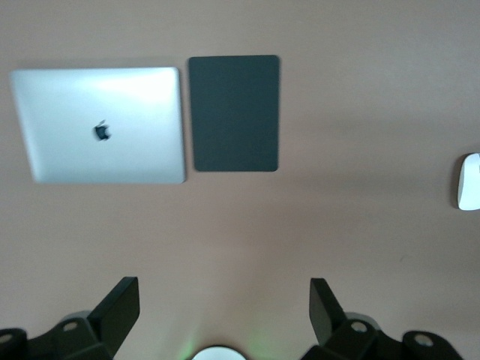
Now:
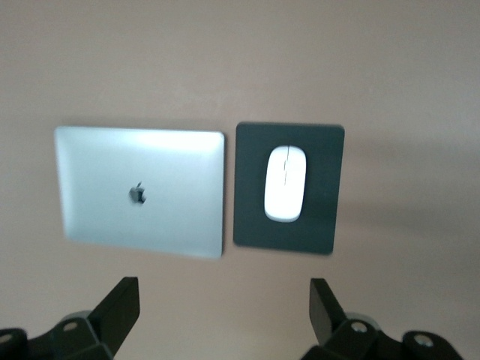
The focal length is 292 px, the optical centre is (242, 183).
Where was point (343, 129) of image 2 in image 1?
[278, 59]
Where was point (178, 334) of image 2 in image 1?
[152, 258]
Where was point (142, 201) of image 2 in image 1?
[106, 138]
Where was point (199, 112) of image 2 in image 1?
[152, 49]
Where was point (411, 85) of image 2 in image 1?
[332, 18]
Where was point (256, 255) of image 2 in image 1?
[214, 178]
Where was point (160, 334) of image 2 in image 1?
[136, 260]
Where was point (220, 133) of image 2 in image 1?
[173, 69]
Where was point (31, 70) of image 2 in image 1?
out of view
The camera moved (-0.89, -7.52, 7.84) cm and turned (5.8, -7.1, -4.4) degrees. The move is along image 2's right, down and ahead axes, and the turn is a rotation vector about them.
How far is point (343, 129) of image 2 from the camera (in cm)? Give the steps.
In image 1: (278, 59)
Lens distortion: small
Without the rotation = (278, 59) rotated by (-5.8, 7.1, 4.4) degrees = (322, 94)
Disparity in y = 94 - 129 = -35 px
Pixels from centre = 94 - 183 = -89 px
Depth = (focal length · move down - pixels from centre · move ahead) / disparity = (292 · (-7.52) - (-89) · 7.84) / (-35) = (-2195.84 - (-697.76)) / (-35) = -1498.08 / (-35) = 42.8 cm
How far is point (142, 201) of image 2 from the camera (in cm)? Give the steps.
In image 1: (106, 138)
Lens distortion: small
Without the rotation = (106, 138) rotated by (-5.8, 7.1, 4.4) degrees = (152, 161)
Disparity in y = 161 - 201 = -40 px
Pixels from centre = 161 - 183 = -22 px
Depth = (focal length · move down - pixels from centre · move ahead) / disparity = (292 · (-7.52) - (-22) · 7.84) / (-40) = (-2195.84 - (-172.48)) / (-40) = -2023.36 / (-40) = 50.6 cm
